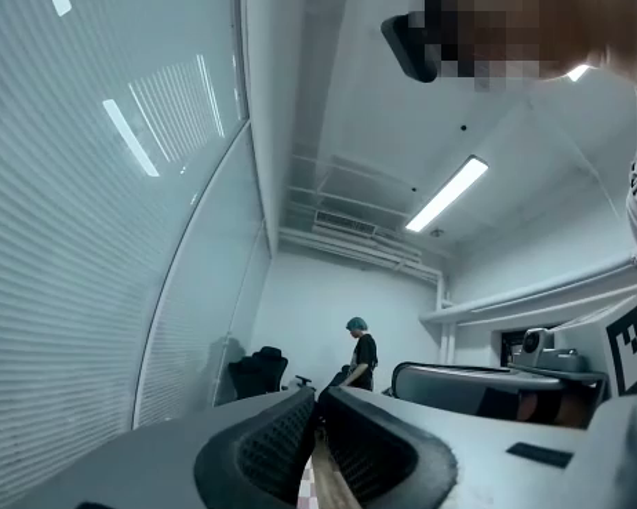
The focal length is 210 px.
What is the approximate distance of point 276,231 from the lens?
2.879 m

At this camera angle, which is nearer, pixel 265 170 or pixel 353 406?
pixel 353 406

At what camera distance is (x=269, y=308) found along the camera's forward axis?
2895 millimetres

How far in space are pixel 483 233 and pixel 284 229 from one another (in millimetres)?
2986

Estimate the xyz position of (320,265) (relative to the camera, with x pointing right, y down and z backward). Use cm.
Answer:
(3.4, 17.6, -334.4)

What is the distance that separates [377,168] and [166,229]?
2.429m

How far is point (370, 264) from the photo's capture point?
348.6 centimetres

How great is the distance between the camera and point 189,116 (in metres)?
0.630

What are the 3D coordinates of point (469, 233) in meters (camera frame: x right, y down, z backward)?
(2.302, -0.371, -2.793)

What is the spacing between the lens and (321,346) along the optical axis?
2814mm

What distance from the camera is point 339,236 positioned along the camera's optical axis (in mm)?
3068

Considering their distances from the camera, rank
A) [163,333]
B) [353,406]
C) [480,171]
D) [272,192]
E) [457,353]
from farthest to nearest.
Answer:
[457,353], [272,192], [480,171], [163,333], [353,406]

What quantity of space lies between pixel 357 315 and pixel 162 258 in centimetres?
284.8

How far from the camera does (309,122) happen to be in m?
2.190

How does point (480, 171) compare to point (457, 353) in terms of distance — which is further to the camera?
point (457, 353)

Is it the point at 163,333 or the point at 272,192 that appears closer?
the point at 163,333

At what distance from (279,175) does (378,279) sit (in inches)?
88.43

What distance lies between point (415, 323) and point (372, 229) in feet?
5.743

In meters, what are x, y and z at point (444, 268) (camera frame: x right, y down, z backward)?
(2.255, 0.202, -3.380)

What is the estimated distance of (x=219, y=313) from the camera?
1.359 m

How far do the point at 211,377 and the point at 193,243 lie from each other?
42.85 inches

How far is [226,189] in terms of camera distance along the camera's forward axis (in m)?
1.107

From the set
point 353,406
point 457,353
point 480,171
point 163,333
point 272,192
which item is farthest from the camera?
point 457,353
